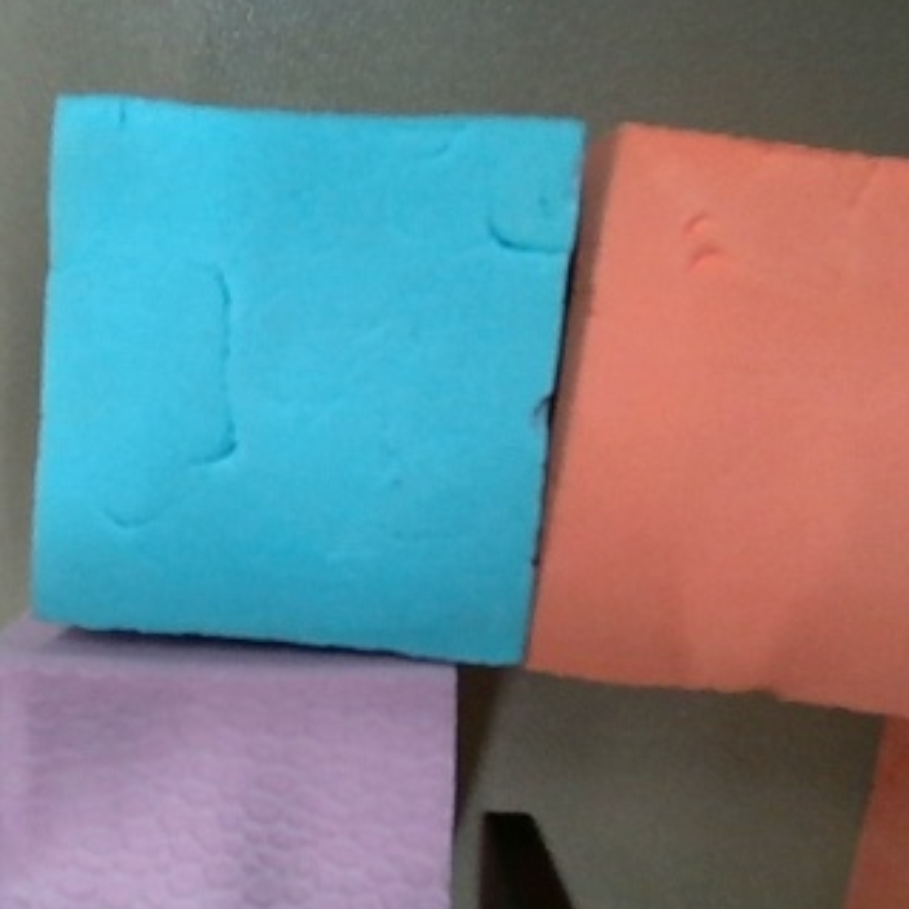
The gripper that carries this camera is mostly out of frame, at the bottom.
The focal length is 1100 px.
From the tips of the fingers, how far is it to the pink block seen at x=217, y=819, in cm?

approximately 4.3 cm

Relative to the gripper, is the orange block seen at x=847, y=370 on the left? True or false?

false

